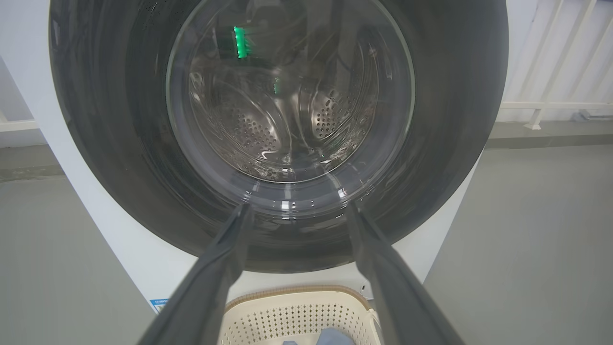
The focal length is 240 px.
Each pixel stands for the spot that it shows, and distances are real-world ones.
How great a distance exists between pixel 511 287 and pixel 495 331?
143 millimetres

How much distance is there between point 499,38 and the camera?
0.218 metres

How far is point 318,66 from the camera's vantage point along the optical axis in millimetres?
293

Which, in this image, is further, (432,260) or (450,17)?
(432,260)

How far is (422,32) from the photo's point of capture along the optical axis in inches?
9.11

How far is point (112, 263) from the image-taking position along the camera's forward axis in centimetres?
64.1

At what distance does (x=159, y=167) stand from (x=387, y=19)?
0.301 metres

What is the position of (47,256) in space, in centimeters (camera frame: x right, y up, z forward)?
(-76.8, -26.9, 65.8)

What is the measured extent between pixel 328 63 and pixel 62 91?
0.272 metres

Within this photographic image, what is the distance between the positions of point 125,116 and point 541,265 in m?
0.972

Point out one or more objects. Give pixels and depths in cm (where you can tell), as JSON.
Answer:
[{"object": "steel drum", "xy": [267, 130]}, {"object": "door", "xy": [455, 157], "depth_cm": 29.9}]

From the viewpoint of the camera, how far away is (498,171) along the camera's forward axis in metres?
1.026

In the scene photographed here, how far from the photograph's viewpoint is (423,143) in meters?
0.297

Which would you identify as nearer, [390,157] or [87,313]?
[390,157]

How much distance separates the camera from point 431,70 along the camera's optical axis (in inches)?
9.89

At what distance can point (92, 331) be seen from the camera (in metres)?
0.487

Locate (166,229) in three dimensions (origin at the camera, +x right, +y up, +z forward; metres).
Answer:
(-0.182, -0.084, 0.308)

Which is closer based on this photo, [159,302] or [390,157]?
[390,157]
